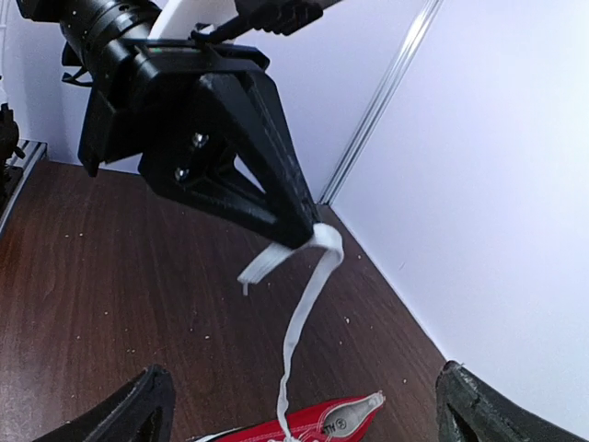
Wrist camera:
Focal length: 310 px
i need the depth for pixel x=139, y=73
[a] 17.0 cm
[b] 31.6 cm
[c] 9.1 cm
c
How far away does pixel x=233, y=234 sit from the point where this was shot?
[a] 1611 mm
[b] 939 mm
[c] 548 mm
c
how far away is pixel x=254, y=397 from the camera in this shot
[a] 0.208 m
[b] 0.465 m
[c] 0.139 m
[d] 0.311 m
d
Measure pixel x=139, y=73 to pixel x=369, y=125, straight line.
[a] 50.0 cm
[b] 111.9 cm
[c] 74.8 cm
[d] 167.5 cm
c
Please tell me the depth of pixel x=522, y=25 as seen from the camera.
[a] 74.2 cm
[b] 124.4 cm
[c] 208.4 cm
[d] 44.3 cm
d
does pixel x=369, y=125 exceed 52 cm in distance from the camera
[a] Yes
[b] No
a
